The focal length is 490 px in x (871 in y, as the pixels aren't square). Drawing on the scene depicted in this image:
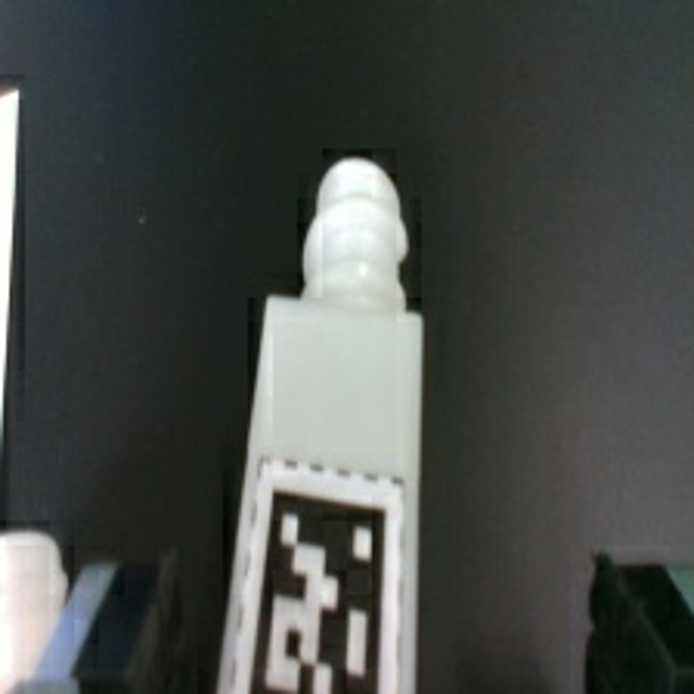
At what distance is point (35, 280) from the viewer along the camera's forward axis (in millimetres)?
136

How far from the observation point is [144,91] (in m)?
0.155

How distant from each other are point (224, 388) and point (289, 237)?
0.098ft

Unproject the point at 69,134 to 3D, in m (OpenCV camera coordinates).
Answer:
(-0.087, -0.036, 0.151)

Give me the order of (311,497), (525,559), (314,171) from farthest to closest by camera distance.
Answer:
(314,171) > (525,559) > (311,497)

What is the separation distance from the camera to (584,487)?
0.111 metres

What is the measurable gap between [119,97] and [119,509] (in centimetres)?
7.8

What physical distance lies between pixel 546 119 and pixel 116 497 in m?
0.127

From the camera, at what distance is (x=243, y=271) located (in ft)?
0.436

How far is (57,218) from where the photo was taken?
0.142 meters

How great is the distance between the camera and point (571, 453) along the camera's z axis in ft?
0.372

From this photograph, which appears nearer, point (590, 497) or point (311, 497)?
point (311, 497)

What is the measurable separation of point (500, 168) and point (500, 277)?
2.0 cm

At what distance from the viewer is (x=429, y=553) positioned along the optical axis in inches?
4.29

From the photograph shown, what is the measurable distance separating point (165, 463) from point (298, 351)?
1.84 inches

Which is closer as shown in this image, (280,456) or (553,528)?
(280,456)

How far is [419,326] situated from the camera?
0.300ft

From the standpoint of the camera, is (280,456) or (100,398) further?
(100,398)

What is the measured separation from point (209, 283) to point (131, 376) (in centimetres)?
2.4

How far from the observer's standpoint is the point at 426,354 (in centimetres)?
12.3

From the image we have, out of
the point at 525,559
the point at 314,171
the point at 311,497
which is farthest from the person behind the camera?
the point at 314,171

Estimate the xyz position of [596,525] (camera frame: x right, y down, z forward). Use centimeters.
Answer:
(5.4, 2.3, 10.9)

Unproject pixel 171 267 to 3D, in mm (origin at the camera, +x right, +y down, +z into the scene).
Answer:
(-49, -11, 135)
